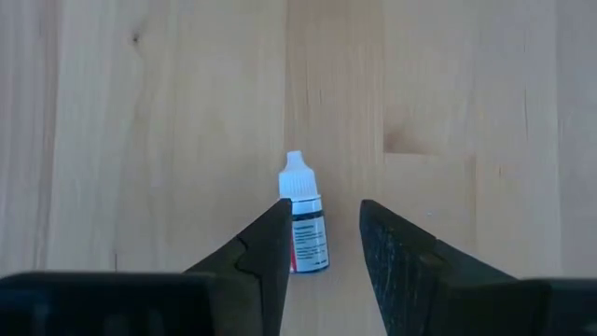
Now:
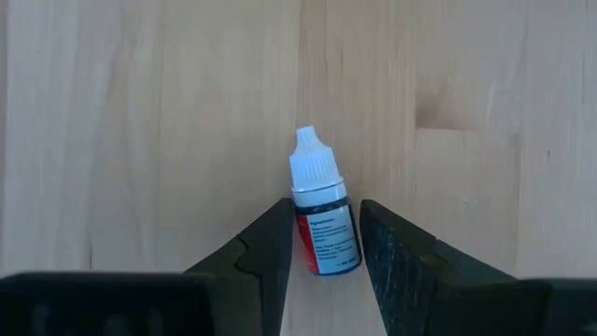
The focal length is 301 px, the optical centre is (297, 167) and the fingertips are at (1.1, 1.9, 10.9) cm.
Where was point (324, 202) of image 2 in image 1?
[305, 212]
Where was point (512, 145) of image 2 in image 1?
[469, 165]
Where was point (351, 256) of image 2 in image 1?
[323, 258]
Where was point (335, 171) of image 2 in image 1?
[314, 188]
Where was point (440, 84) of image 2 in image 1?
[404, 118]
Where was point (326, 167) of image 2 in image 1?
[308, 184]
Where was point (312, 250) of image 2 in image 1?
[293, 251]
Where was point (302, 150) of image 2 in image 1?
[290, 169]
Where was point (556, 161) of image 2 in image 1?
[507, 178]
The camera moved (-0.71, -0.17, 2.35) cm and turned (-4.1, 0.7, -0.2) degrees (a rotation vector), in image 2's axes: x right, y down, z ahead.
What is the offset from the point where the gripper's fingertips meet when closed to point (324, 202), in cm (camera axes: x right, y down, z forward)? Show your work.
Same point in image 1: (305, 212)
Lens distortion: small
Without the rotation = (305, 212) rotated by (4.1, -0.7, 0.2) degrees = (301, 190)
Disparity in x = 301 - 324 = -23 px
Pixels from centre = 301 - 297 = 4 px
Depth = (focal length * move right - pixels from centre * move ahead) / disparity = (301 * (-0.71) - 4 * 2.35) / (-23) = (-213.71 - 9.4) / (-23) = -223.11 / (-23) = 9.7 cm
Right of the camera = (x - centre x) * depth / focal length = (324 - 297) * 9.7 / 301 = 0.9 cm
Down from the camera = (y - centre y) * depth / focal length = (202 - 167) * 9.7 / 301 = 1.1 cm
From the fingertips = (right, down, depth) - fingertips = (0.9, 1.1, 9.7) - (1.1, 1.9, 10.9) = (-0.2, -0.8, -1.2) cm
Would the fingertips close on that exact spot? maybe
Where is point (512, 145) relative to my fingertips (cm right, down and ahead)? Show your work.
Same point in image 1: (469, 165)
Lens distortion: small
Without the rotation = (469, 165) rotated by (4.1, -0.7, 0.2) degrees = (465, 144)
Disparity in x = 465 - 512 = -47 px
Pixels from centre = 465 - 297 = 168 px
Depth = (focal length * move right - pixels from centre * move ahead) / disparity = (301 * (-0.71) - 168 * 2.35) / (-47) = (-213.71 - 394.8) / (-47) = -608.51 / (-47) = 12.9 cm
Right of the camera = (x - centre x) * depth / focal length = (512 - 297) * 12.9 / 301 = 9.2 cm
Down from the camera = (y - centre y) * depth / focal length = (145 - 167) * 12.9 / 301 = -0.9 cm
From the fingertips = (right, down, depth) - fingertips = (9.2, -0.9, 12.9) - (1.1, 1.9, 10.9) = (8.1, -2.8, 2.0) cm
Would the fingertips close on that exact spot? no
